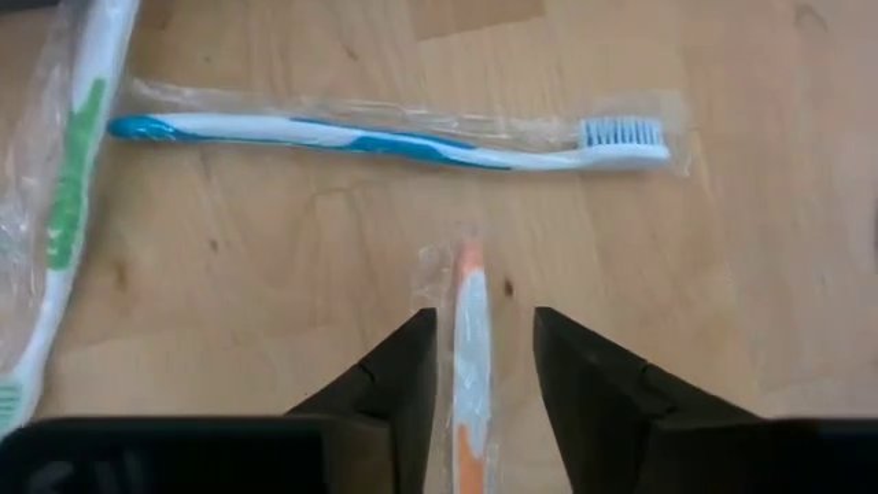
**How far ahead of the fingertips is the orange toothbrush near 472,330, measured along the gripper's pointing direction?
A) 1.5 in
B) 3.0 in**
A

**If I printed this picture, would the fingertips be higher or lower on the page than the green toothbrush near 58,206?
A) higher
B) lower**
B

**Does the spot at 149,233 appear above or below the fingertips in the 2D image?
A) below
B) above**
B

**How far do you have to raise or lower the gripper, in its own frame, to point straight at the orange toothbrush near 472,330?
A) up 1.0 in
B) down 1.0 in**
B

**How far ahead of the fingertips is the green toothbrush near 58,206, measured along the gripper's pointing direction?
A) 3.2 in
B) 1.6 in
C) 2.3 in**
B

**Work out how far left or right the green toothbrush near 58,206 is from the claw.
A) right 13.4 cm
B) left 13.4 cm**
B

